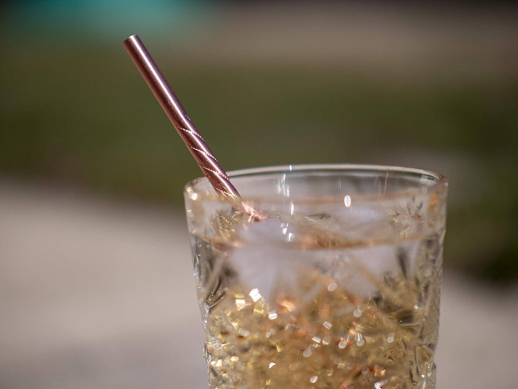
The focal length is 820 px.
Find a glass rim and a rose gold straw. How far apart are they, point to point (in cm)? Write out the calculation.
Glass rim: pixel (331, 167), depth ≈ 27.7 cm
Rose gold straw: pixel (183, 121), depth ≈ 26.8 cm
Difference across the image ≈ 5.1 cm
Depth difference = 27.7 - 26.8 = 0.9 cm
Total distance = √(difference across the image² + depth difference²) = √(5.1² + 0.9²) = 5.2 cm
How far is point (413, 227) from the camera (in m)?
0.23
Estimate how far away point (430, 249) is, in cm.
24.0
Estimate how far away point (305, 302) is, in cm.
23.4
